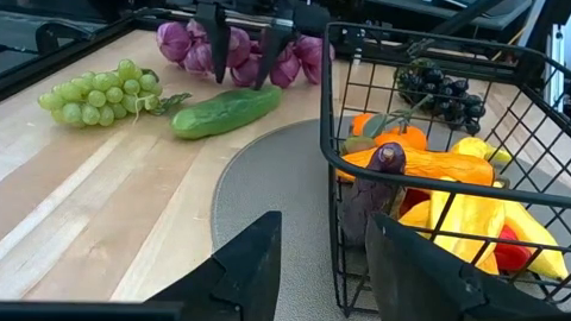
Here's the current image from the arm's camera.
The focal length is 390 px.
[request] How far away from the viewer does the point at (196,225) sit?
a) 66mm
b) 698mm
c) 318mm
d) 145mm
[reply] c
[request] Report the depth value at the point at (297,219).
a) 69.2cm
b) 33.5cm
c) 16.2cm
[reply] b
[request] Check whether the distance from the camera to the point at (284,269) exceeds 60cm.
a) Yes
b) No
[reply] b
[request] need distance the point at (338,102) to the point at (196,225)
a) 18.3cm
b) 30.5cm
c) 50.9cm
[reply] b
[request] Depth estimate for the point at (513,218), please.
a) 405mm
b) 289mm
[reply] b
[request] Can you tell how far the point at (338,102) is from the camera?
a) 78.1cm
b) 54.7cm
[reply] b
